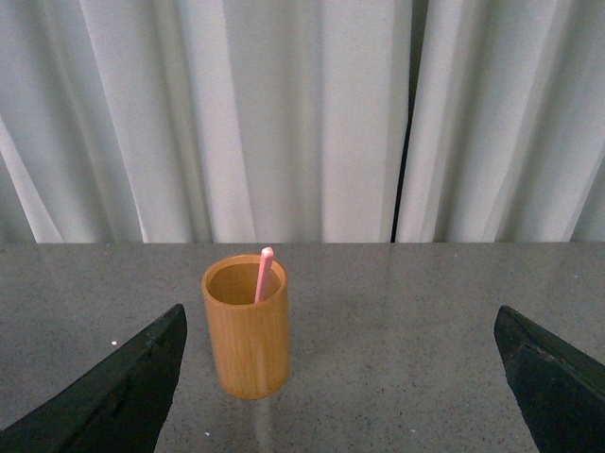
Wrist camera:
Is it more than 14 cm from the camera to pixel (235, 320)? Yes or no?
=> Yes
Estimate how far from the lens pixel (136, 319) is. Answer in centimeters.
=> Approx. 50.3 cm
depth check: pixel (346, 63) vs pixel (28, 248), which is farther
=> Pixel (28, 248)
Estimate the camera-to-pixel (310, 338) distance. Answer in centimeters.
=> Approx. 46.8 cm
